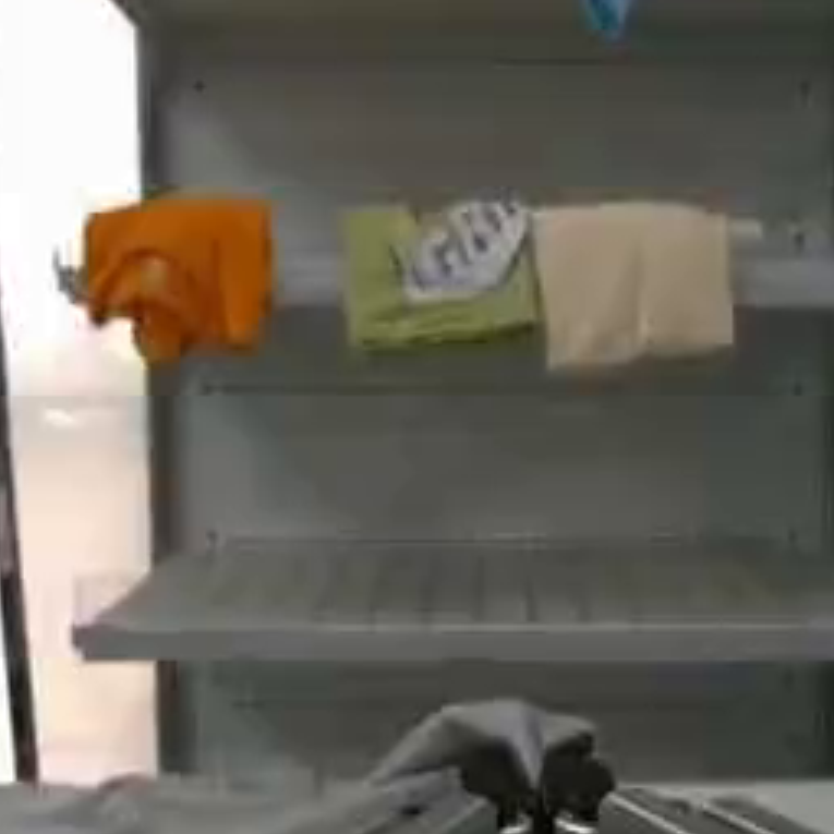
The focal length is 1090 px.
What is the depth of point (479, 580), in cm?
130.5
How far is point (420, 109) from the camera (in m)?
1.415
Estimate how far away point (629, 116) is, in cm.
141.6
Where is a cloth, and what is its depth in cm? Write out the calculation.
Position in the image: (636, 260)
Edge pixels: (541, 290), (727, 277)
Apparent size = sqrt((727 - 541)**2 + (290 - 277)**2) = 186 px
True size ~ 18.3 cm
Distance = focal length * true size / apparent size = 1090 * 18.3 / 186 = 107.2 cm
